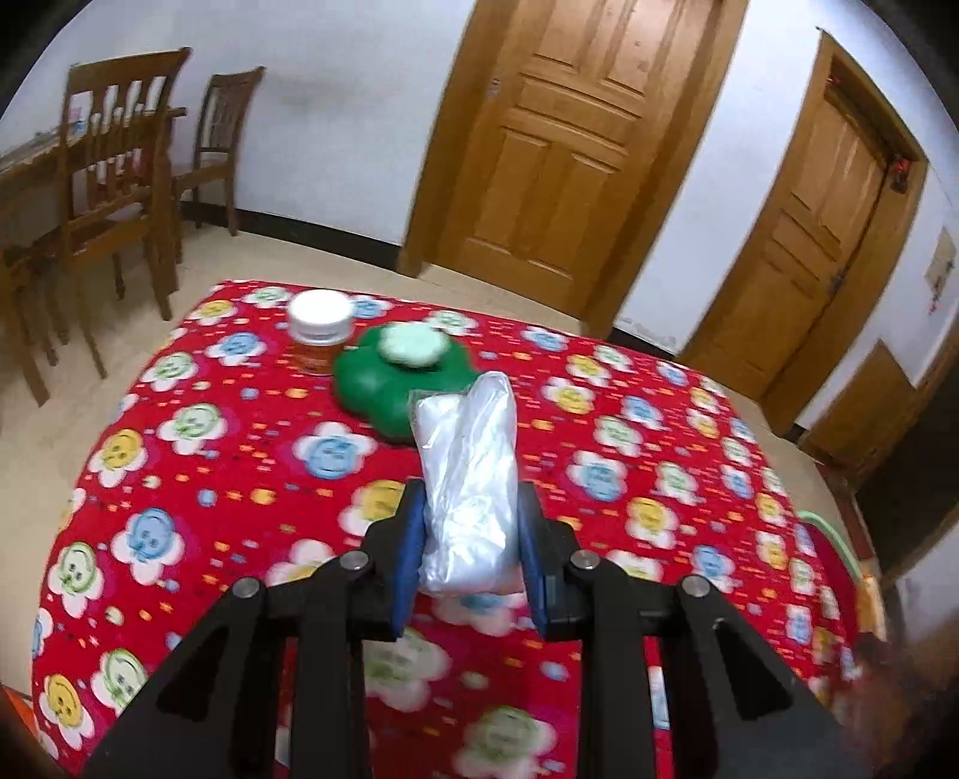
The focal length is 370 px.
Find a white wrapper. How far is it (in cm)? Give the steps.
Pixel: (464, 434)
Endpoints: (425, 486), (517, 481)
Size in the image = √((517 - 425)² + (486 - 481)²) = 92 px
Physical size ≈ 2.8 cm
Distance = focal length × physical size / size in the image = 370 × 2.8 / 92 = 11.3 cm
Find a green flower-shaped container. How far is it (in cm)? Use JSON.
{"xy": [374, 388], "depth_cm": 19.9}
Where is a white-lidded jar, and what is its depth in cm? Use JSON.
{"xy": [317, 314], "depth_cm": 20.1}
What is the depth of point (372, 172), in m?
1.313
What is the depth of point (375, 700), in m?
0.101
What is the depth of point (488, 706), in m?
0.110
